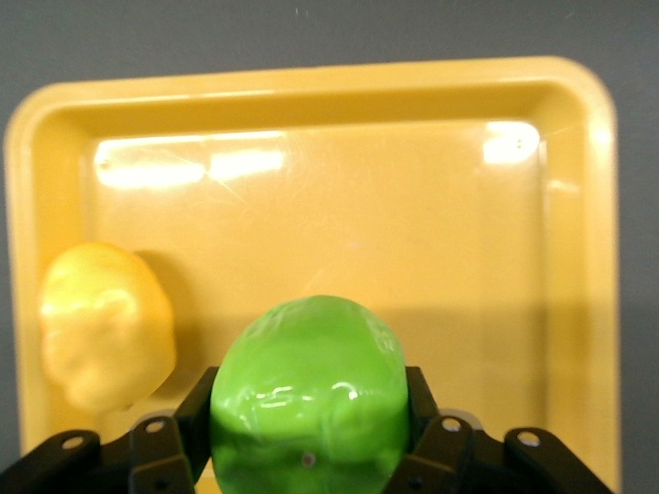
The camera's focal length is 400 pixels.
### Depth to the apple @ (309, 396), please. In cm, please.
Approximately 11.4 centimetres.

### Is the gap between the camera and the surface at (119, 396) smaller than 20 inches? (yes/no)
Yes.

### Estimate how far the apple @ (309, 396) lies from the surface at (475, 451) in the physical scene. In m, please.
Approximately 0.047 metres.

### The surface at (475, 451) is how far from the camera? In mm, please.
Approximately 104 millimetres.

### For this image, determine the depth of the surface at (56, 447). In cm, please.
Approximately 10.2 centimetres.

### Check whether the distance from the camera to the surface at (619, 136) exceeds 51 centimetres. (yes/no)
No.

